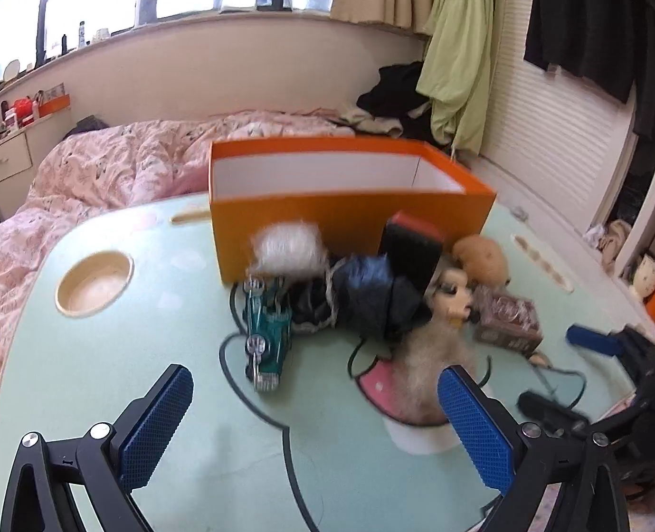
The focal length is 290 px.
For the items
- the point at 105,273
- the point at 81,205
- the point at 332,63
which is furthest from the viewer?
the point at 332,63

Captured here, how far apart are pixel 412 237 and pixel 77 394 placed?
227 mm

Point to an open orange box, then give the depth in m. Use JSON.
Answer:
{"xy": [348, 203], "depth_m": 0.185}

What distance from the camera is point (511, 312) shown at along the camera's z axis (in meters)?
0.18

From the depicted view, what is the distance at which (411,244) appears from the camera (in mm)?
170

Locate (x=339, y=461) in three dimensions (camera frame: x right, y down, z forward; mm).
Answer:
(7, 94, 118)

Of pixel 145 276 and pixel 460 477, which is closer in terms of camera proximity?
pixel 460 477

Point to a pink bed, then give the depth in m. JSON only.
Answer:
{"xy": [135, 155], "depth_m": 0.656}

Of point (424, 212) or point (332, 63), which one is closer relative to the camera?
point (424, 212)

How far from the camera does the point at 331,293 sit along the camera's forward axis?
16.1 centimetres

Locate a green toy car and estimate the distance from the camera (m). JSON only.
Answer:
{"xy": [267, 326], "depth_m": 0.145}

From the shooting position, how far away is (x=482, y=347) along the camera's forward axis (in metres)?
0.18

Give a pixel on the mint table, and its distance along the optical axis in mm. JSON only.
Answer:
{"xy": [125, 337], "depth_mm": 152}

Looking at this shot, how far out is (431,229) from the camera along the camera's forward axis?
0.18m

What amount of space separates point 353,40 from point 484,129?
0.76 m

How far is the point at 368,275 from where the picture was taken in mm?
162

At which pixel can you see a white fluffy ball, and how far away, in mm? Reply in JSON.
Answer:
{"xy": [289, 250], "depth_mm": 158}

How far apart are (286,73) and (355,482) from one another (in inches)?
58.64

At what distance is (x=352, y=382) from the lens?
6.09 inches

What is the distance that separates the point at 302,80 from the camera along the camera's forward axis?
120.9cm

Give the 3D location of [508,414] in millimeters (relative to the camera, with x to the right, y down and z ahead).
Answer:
(56, 44, 68)

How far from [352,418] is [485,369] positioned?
3.96 inches
